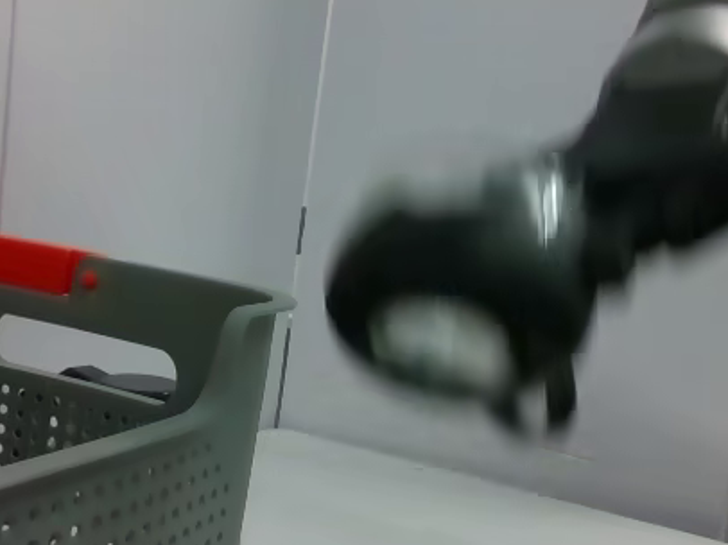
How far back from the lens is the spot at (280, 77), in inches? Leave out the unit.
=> 36.4
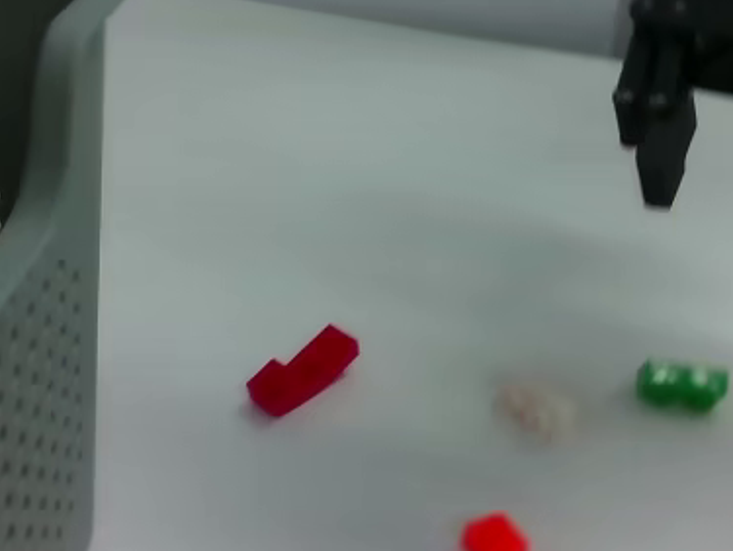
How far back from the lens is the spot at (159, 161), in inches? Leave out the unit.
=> 24.1
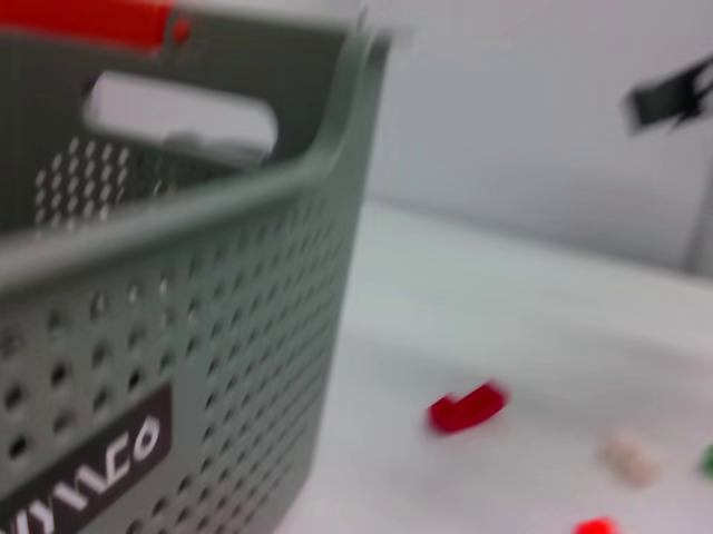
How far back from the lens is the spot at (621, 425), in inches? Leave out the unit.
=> 15.9
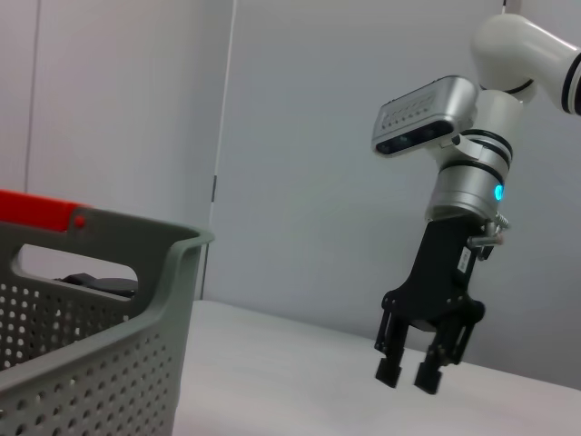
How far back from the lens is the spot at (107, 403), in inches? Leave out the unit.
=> 10.8
